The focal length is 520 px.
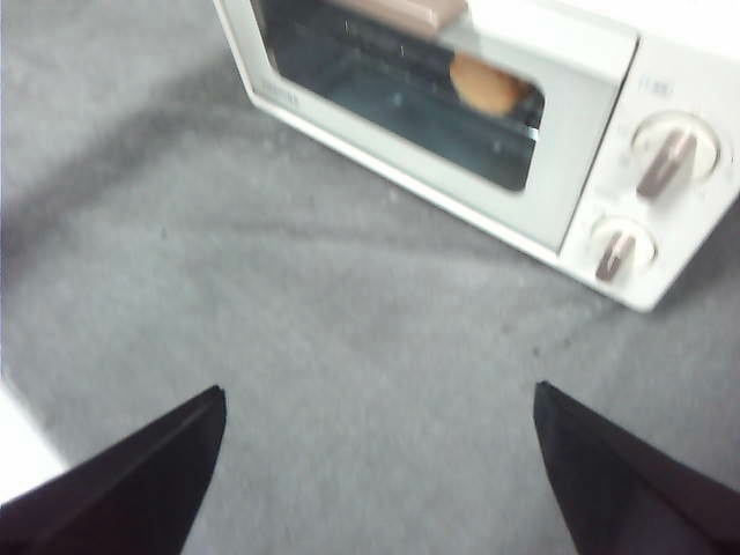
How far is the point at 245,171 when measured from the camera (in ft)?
1.510

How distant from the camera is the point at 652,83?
8.68 inches

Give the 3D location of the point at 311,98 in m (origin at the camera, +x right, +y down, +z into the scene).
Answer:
(-0.054, -0.143, 0.420)

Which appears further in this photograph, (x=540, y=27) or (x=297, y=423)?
(x=297, y=423)

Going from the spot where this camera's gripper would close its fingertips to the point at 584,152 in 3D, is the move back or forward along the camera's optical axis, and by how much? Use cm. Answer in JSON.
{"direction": "forward", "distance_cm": 14.8}

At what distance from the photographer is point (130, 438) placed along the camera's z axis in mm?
95

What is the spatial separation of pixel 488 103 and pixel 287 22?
0.581 ft

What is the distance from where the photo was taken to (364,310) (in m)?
0.383

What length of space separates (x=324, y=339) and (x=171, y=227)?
17.0 centimetres

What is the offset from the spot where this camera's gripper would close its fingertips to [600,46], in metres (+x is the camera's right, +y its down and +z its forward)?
(0.093, -0.127, 0.099)

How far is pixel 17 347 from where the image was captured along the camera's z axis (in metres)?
0.389

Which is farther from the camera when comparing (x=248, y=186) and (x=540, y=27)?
(x=248, y=186)

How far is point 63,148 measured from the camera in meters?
0.494

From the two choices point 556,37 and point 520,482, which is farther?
point 520,482

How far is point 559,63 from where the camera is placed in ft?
0.794

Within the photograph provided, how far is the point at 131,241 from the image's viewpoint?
1.416 ft

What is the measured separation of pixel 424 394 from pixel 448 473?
2.01 inches

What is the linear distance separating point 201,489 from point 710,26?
0.232 meters

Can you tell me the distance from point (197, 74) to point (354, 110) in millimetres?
223

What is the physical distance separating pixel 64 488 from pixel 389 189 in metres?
0.378

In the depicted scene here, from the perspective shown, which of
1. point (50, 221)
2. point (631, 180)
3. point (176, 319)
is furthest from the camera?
point (50, 221)

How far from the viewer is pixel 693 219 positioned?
0.847 ft

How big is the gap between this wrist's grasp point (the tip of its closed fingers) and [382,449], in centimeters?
22.3

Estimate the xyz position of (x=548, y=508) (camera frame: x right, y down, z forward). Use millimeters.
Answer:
(99, 136, 306)

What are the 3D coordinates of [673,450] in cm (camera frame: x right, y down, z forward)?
(17.8, 10.6, 31.7)

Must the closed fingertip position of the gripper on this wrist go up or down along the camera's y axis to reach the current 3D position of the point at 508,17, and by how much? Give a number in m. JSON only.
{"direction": "up", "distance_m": 0.148}

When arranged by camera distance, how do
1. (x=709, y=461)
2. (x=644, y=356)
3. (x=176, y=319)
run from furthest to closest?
(x=176, y=319) → (x=644, y=356) → (x=709, y=461)
